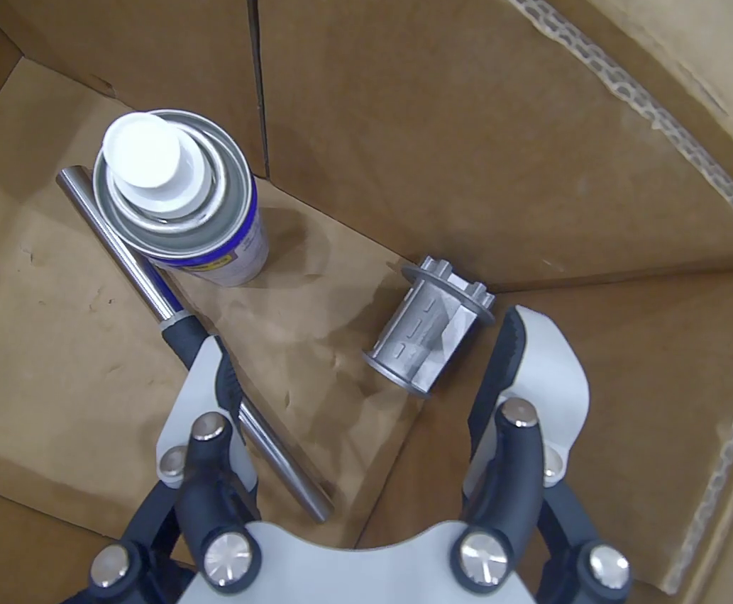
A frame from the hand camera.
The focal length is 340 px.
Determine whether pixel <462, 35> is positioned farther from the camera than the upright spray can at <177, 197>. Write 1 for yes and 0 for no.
0
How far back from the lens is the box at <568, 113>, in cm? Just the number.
7.0
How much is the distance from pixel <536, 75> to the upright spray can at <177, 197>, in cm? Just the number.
9.1
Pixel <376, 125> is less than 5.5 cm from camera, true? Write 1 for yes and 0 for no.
0
